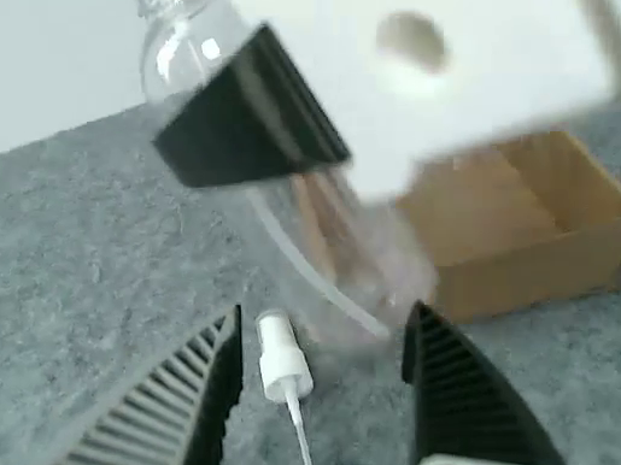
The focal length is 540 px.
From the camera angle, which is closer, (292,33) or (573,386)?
(292,33)

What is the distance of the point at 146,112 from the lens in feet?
1.371

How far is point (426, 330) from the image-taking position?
116 mm

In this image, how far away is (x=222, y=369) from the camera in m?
0.109

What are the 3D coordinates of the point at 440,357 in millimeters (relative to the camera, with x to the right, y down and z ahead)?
(25, 24, 106)

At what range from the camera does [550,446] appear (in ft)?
0.275

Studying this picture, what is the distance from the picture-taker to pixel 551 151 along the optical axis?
29.0cm

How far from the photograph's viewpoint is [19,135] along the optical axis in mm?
408

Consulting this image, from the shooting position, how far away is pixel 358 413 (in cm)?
23.5

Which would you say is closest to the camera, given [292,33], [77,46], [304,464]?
[292,33]

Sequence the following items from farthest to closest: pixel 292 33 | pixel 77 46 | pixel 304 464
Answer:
pixel 77 46, pixel 304 464, pixel 292 33

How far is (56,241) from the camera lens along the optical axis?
328 millimetres

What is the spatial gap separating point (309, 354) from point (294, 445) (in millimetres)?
42

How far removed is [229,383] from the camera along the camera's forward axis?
4.50 inches

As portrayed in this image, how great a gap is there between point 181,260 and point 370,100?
0.241 metres

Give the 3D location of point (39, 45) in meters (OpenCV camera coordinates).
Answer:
(-0.191, -0.132, 0.380)

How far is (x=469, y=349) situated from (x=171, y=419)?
0.058 meters

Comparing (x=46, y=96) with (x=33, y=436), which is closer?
(x=33, y=436)

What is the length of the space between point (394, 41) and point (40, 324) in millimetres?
273

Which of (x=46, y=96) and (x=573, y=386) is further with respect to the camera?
(x=46, y=96)

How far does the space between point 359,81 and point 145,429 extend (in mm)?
63

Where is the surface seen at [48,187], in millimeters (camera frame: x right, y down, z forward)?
(-177, -31, 365)

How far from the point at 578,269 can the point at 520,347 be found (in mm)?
43
